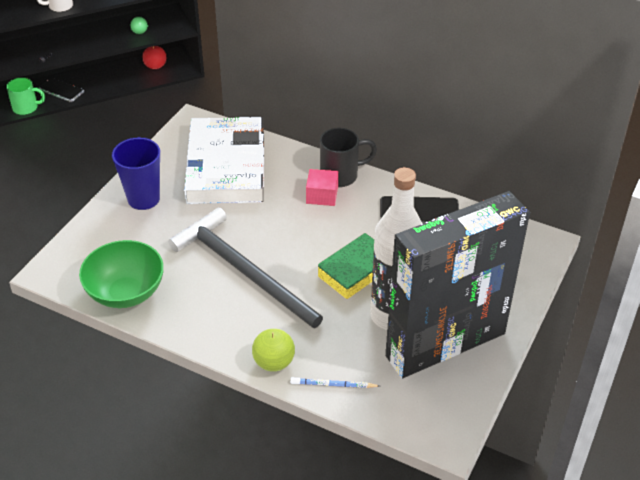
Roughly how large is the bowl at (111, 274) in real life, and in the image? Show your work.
Real size ≈ 13.4 cm
Endpoints: (79, 274), (162, 274)
Apparent size = 162 − 79 = 83 px
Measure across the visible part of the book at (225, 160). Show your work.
Real size ≈ 14.0 cm
Endpoints: (187, 160), (263, 160)
Apparent size = 263 − 187 = 76 px
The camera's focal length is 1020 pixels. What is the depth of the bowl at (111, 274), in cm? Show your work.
Distance = focal length × real size / apparent size = 1020 × 13.4 / 83 = 164.7 cm
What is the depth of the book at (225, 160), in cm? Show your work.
Distance = focal length × real size / apparent size = 1020 × 14.0 / 76 = 187.9 cm
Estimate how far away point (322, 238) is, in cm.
178.1
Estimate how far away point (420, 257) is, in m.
1.381
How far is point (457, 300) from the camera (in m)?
1.496
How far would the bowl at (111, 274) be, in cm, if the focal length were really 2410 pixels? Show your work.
Distance = focal length × real size / apparent size = 2410 × 13.4 / 83 = 389.1 cm
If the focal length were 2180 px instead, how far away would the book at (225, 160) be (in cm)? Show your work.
Distance = focal length × real size / apparent size = 2180 × 14.0 / 76 = 401.6 cm
